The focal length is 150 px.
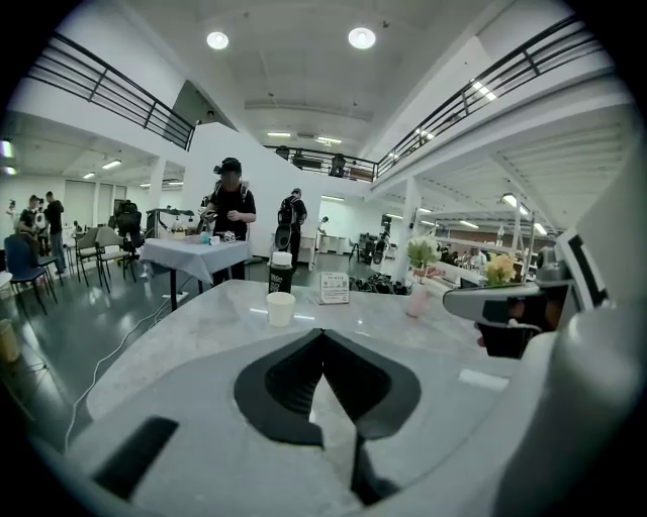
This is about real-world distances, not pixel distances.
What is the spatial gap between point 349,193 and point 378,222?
1580 mm

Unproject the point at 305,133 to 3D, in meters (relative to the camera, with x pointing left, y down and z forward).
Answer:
(0.724, -4.780, 5.119)

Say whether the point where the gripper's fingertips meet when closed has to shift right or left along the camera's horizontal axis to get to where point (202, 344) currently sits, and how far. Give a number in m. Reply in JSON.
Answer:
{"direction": "left", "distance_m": 0.266}

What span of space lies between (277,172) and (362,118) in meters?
4.20

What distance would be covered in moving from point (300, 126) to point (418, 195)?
5.22m

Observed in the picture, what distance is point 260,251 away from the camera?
3377 mm

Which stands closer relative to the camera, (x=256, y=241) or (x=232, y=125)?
(x=256, y=241)

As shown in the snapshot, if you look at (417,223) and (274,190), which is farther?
(274,190)

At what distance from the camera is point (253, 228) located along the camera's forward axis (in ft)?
10.75

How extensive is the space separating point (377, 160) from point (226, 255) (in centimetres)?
587.9

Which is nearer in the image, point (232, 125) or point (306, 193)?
point (306, 193)

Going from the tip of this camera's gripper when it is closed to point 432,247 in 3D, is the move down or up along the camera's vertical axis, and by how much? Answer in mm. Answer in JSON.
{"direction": "up", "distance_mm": 75}

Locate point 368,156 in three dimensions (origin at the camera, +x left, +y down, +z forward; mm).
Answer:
(-1676, -3720, 5086)

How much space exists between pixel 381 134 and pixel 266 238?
16.162 feet

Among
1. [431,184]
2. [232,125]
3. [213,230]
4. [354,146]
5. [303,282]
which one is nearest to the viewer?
[213,230]

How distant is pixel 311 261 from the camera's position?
3.44 meters

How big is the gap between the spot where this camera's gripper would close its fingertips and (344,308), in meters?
0.44

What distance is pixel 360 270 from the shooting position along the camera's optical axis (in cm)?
406.7

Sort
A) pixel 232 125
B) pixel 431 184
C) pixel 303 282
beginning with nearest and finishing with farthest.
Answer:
pixel 303 282
pixel 431 184
pixel 232 125

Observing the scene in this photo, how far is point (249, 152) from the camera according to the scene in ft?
9.95

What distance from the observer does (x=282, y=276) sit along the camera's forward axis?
50.6 centimetres

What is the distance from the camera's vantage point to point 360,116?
4.41 m

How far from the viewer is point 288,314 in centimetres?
37.4

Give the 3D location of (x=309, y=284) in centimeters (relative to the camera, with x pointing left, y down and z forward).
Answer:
(24.7, 52.3, 260.5)

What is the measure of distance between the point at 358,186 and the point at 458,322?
16.975 ft

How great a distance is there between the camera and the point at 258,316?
1.304 ft

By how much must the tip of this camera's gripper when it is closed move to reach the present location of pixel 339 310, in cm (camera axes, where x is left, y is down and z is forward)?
(-4.4, 14.1, 39.5)
